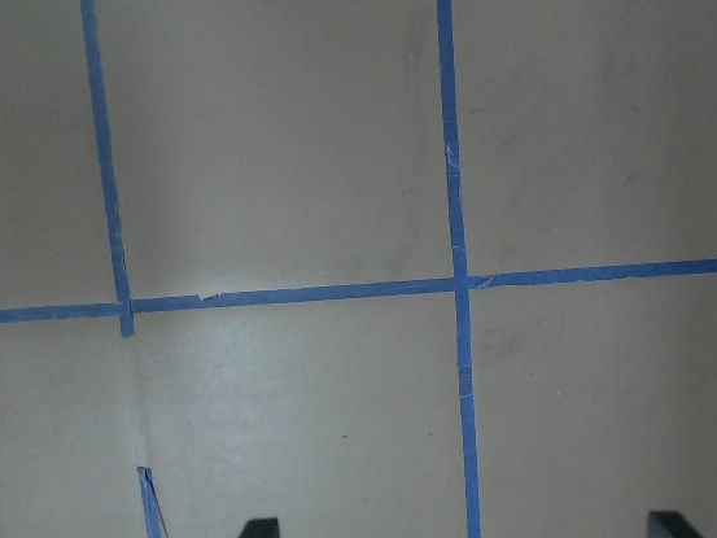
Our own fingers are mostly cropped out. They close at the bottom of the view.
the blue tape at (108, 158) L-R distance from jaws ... 23 cm to the left.
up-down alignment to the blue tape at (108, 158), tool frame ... 14 cm up.
